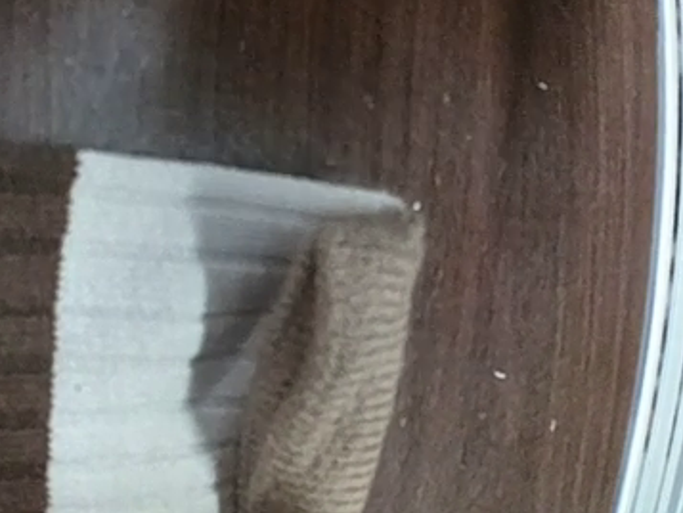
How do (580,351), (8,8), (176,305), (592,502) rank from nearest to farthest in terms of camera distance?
1. (8,8)
2. (176,305)
3. (580,351)
4. (592,502)

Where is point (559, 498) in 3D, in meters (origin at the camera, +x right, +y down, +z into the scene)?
(0.063, 0.069, 0.169)

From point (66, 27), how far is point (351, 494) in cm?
7.4

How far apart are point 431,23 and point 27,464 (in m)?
0.10

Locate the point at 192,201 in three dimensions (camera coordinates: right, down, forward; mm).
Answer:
(-20, -7, 84)

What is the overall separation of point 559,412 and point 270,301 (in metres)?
0.10

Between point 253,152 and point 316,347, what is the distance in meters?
0.03

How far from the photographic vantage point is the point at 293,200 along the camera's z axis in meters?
0.10

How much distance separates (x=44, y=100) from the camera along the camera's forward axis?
6.9 cm

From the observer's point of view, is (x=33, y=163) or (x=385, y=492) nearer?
(x=33, y=163)

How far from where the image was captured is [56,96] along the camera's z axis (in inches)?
2.75

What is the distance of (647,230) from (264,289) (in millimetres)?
142

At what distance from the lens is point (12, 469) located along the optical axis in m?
0.07

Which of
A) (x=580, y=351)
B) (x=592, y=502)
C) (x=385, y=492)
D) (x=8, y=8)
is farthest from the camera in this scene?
(x=592, y=502)

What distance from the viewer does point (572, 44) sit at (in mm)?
146

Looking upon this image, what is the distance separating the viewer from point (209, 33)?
8.2 centimetres

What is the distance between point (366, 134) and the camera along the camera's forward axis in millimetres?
103

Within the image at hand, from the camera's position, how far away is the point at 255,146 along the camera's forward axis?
0.294ft

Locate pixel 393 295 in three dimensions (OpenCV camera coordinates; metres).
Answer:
(0.007, 0.006, 0.093)

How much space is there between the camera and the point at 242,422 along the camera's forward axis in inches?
3.62

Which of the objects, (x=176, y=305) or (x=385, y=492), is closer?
(x=176, y=305)

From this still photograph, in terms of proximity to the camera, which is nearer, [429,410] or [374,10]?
[374,10]

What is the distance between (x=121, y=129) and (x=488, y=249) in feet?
0.26
